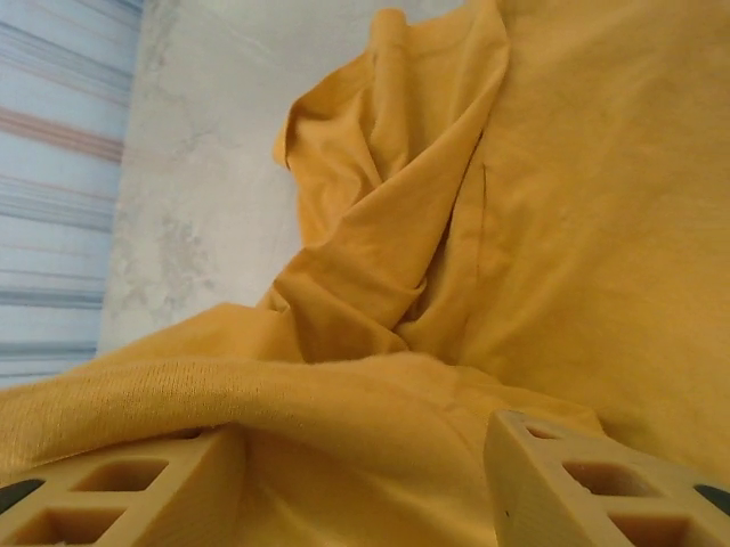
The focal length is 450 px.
Estimate how far from the lens the point at (580, 38) is. 8.1 inches
Is the point at (710, 171) more distant from the camera than 10 inches? no
closer to camera: the point at (47, 449) or the point at (334, 480)? the point at (47, 449)
How far does the point at (88, 179) lie from the point of view of this shot? 25.4 inches
Need the farther of the point at (602, 410) and the point at (115, 235) from the camera. the point at (115, 235)
How far are the point at (334, 480) and the point at (47, 449) from each other? 2.3 inches
From the point at (580, 38), how far is the point at (602, 410)? 6.6 inches
